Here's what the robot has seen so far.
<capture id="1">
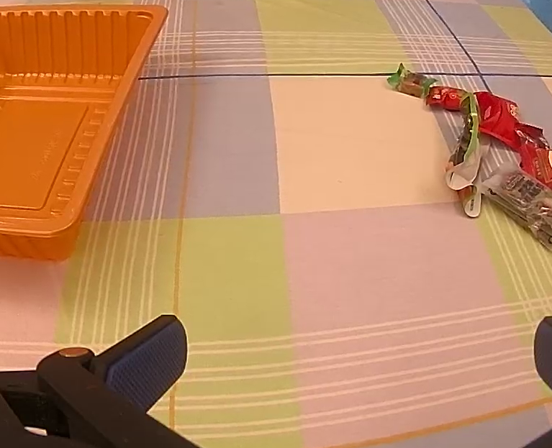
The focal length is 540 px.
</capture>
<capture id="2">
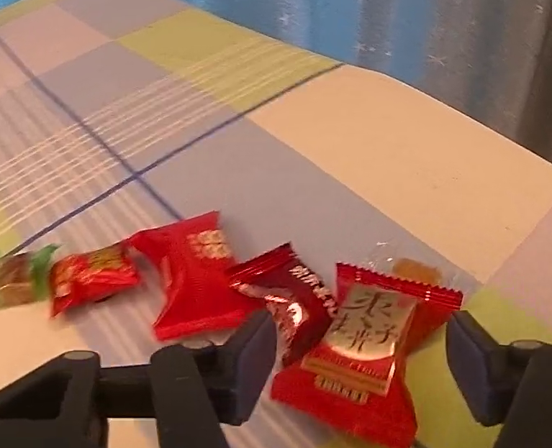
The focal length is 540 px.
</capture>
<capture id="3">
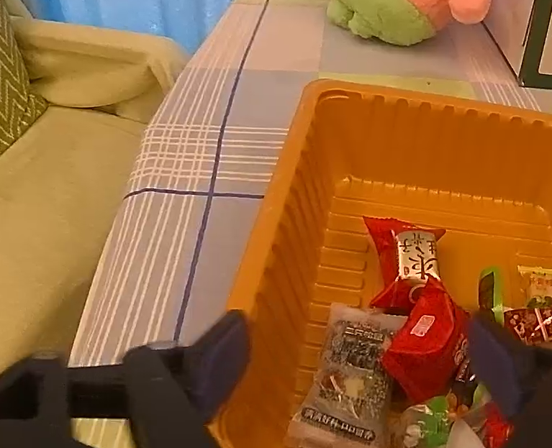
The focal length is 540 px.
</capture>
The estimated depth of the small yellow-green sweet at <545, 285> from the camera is 12 inches.
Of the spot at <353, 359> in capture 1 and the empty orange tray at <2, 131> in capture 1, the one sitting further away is the empty orange tray at <2, 131> in capture 1.
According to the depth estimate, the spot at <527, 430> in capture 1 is 11 inches from the camera.
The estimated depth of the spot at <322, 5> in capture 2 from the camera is 32 inches.
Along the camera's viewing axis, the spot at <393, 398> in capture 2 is 7 inches out.
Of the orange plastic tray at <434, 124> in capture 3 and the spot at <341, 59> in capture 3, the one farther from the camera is the spot at <341, 59> in capture 3.
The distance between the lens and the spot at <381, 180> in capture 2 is 11 inches.
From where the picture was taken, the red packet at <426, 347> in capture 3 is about 10 inches away.
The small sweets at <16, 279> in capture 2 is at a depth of 9 inches.
